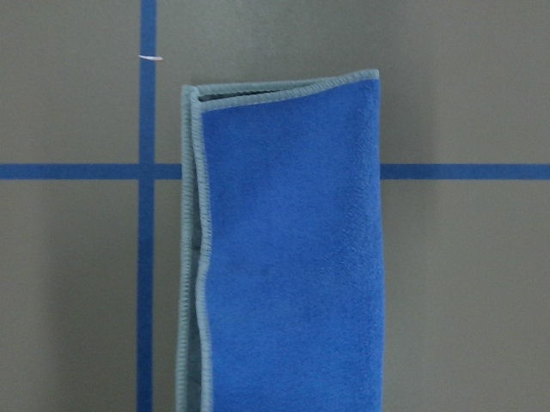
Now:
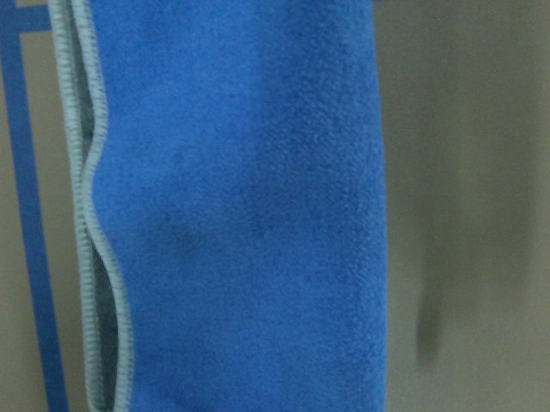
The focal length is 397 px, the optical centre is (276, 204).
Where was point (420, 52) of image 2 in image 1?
[405, 213]
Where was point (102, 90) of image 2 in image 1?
[210, 221]
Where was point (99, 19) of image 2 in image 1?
[213, 179]
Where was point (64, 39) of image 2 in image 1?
[188, 189]
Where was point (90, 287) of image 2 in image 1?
[184, 350]
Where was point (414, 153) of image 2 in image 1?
[400, 272]
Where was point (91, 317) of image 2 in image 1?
[182, 371]
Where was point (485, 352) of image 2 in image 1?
[441, 401]
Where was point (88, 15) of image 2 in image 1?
[206, 175]
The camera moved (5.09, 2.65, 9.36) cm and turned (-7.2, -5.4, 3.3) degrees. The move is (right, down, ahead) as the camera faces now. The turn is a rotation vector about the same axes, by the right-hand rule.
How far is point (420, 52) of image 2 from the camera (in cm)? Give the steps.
Match in image 1: (405, 213)
Lens distortion: small
With the camera's turn undone = (405, 213) rotated by (7.2, 5.4, -3.3) degrees = (448, 153)
Disparity in y = 153 - 52 = 101 px
Pixels from centre = 153 - 204 = -51 px
Depth = (focal length × move down - pixels from centre × move ahead) / disparity = (397 × 2.65 - (-51) × 9.36) / 101 = (1052.05 - (-477.36)) / 101 = 1529.41 / 101 = 15.1 cm
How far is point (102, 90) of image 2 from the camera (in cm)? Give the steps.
Match in image 1: (210, 221)
Lens distortion: small
With the camera's turn undone = (210, 221) rotated by (7.2, 5.4, -3.3) degrees = (248, 174)
Disparity in x = 248 - 102 = 146 px
Pixels from centre = 248 - 276 = -28 px
Depth = (focal length × move right - pixels from centre × move ahead) / disparity = (397 × 5.09 - (-28) × 9.36) / 146 = (2020.73 - (-262.08)) / 146 = 2282.81 / 146 = 15.6 cm
